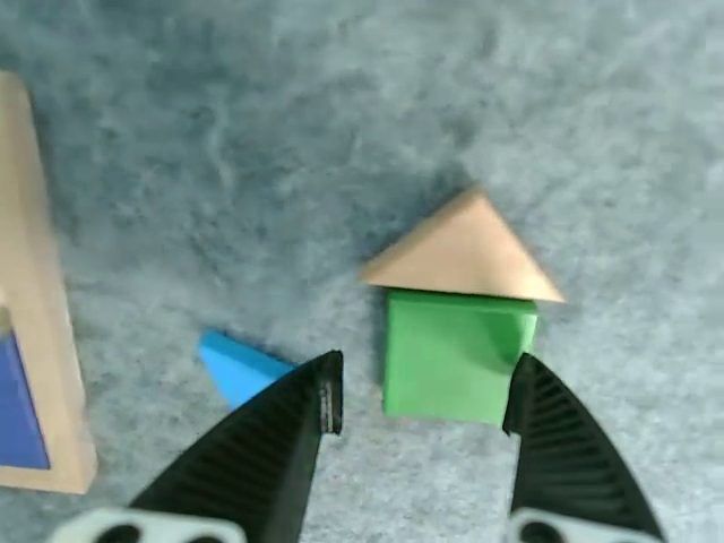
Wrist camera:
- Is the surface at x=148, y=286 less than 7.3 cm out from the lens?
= no
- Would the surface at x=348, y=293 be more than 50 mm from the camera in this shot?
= yes
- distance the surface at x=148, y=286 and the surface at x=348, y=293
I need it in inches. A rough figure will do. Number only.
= 2
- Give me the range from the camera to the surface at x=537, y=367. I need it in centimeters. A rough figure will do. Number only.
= 11
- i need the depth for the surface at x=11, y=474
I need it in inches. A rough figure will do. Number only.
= 6
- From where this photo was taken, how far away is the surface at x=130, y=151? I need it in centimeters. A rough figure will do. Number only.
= 11
